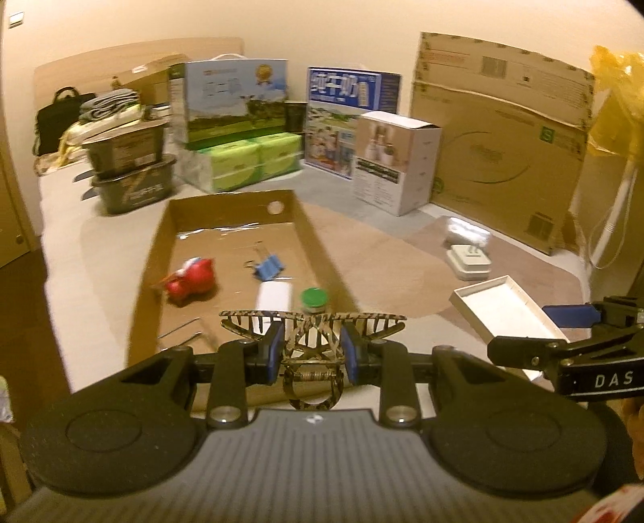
Input: Is it more than 10 centimeters from the camera to point (513, 291)? Yes or no?
Output: yes
Input: Is it more than 150 centimeters from the camera to point (429, 206)? Yes or no?
Output: no
Input: Is it more than 100 centimeters from the camera to point (227, 106)? Yes or no?
Output: no
Input: Is it more than 80 centimeters from the camera to point (329, 252)? Yes or no?
Output: no
Input: Is it more than 26 centimeters from the camera to point (369, 103)? Yes or no?
Output: yes
Input: Is it more than 58 centimeters from the camera to point (182, 42)? Yes or no?
Output: yes
Input: Give the 3D distance separating point (329, 252) and point (513, 291). Report lengths in centimeters. Round it. Number only.
Output: 29
Input: What distance separates point (440, 138) from the camera? Report lengths in centimeters. Round it. Number only.
Output: 57
